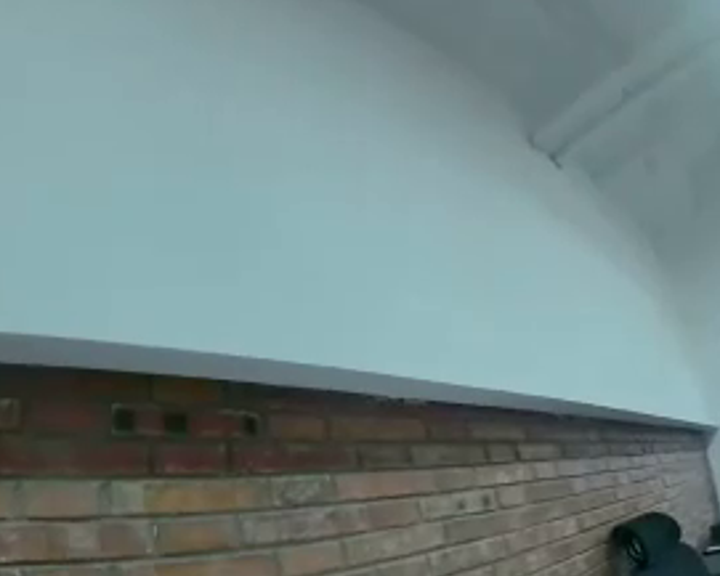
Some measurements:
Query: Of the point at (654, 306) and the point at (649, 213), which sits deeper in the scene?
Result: the point at (649, 213)
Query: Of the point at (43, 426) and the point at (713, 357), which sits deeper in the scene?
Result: the point at (713, 357)
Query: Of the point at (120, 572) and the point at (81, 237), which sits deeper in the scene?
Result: the point at (81, 237)
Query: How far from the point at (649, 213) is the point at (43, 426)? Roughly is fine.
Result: approximately 3.6 metres
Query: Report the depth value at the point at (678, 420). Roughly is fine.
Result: approximately 1.5 metres
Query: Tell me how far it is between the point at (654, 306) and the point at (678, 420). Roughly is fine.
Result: approximately 0.8 metres
